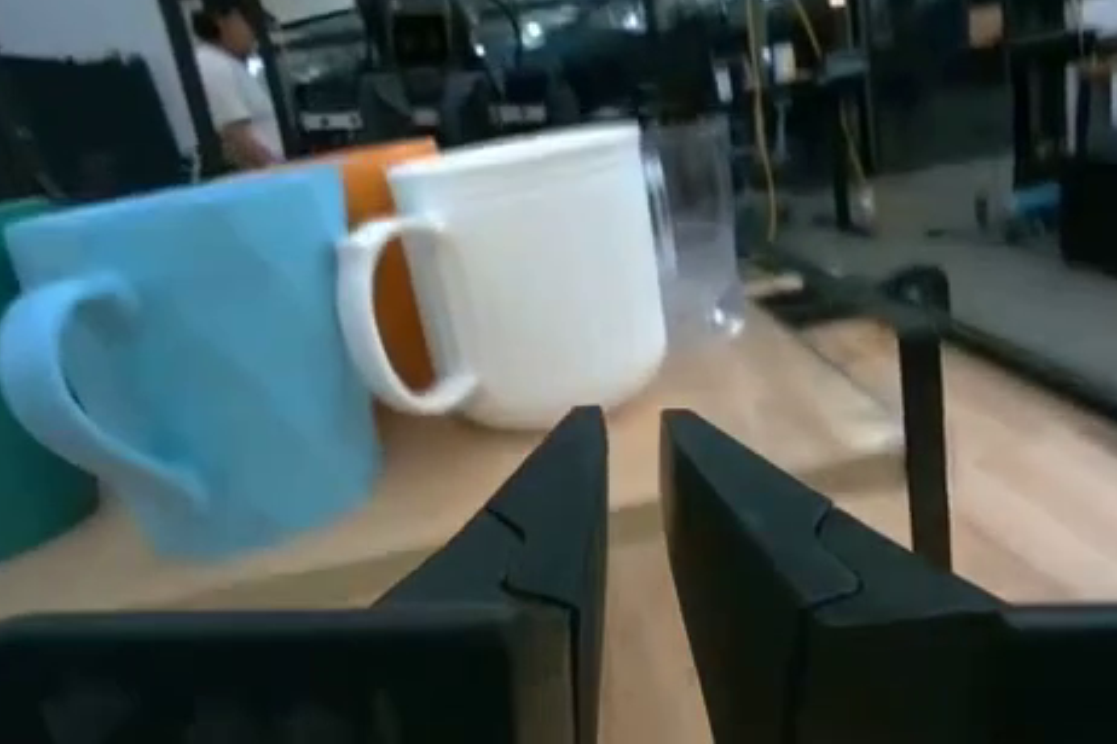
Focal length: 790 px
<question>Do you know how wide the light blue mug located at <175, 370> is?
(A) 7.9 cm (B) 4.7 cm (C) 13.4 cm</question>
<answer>A</answer>
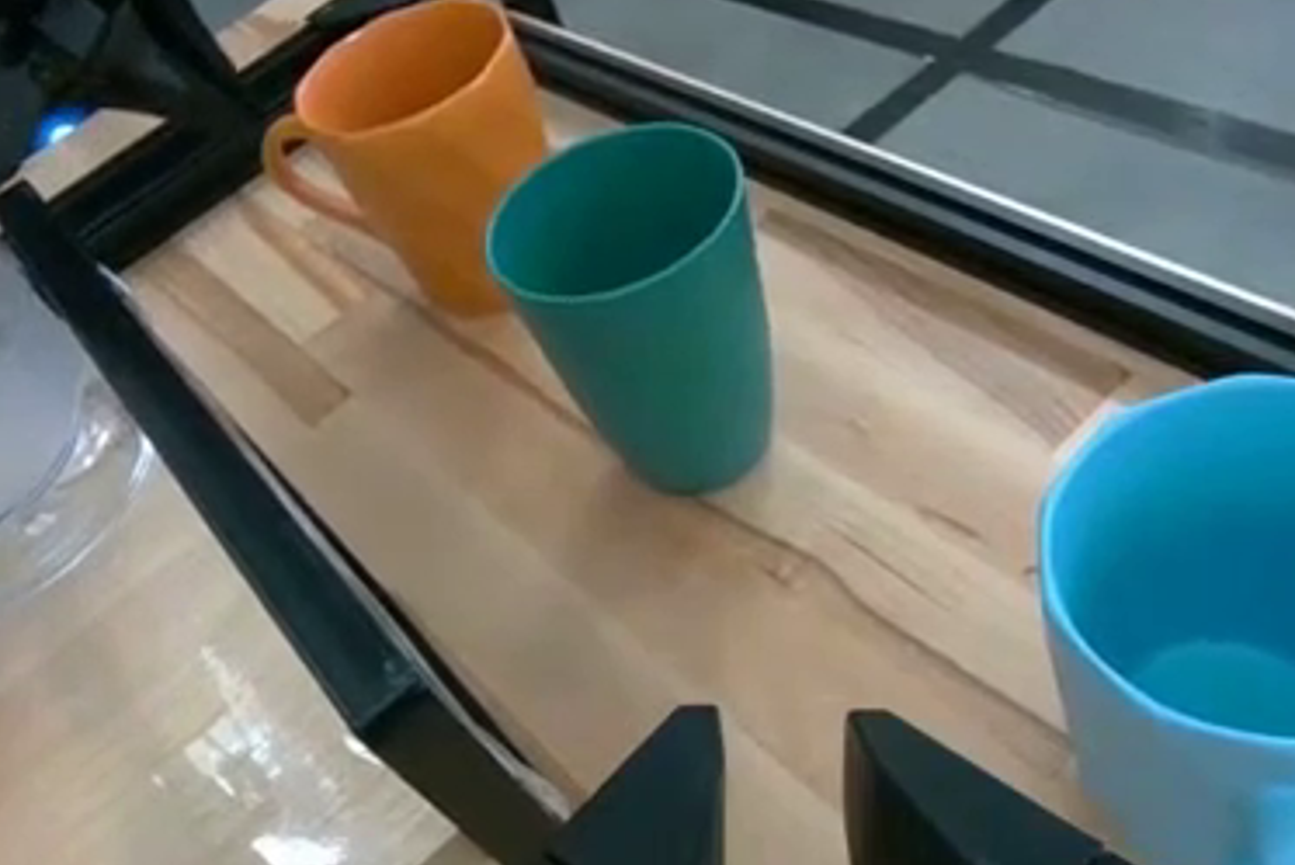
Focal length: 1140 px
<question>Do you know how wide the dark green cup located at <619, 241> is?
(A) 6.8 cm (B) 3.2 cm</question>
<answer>A</answer>
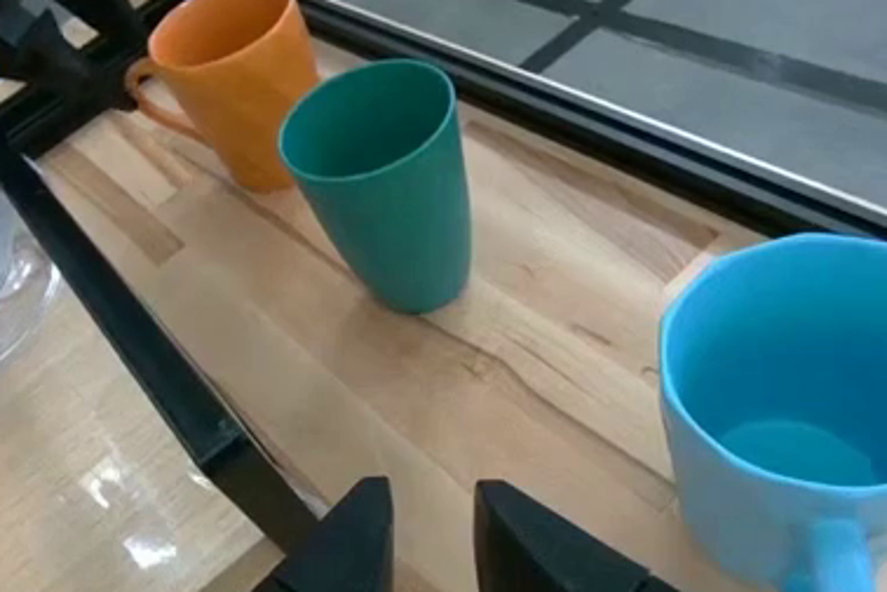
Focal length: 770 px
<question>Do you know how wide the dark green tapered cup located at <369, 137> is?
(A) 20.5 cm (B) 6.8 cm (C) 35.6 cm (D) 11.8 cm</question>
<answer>B</answer>
